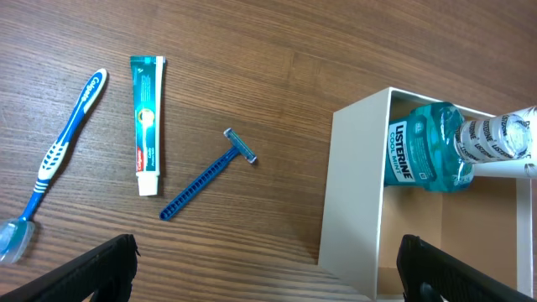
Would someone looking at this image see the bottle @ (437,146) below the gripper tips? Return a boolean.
false
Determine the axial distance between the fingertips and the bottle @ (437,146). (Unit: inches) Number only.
5.0
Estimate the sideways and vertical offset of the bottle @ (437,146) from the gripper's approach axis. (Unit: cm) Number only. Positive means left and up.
-13.7, -2.0
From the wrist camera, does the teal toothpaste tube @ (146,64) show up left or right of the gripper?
left
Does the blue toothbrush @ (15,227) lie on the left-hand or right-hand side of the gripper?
left
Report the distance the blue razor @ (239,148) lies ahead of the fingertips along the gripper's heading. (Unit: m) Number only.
0.191
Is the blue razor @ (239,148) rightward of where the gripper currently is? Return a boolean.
false
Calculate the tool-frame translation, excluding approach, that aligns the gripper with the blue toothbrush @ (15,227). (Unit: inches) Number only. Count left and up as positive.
8.4, -3.4
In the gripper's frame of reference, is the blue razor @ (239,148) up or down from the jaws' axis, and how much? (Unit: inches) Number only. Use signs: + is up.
-2.0
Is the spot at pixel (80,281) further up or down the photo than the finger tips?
down
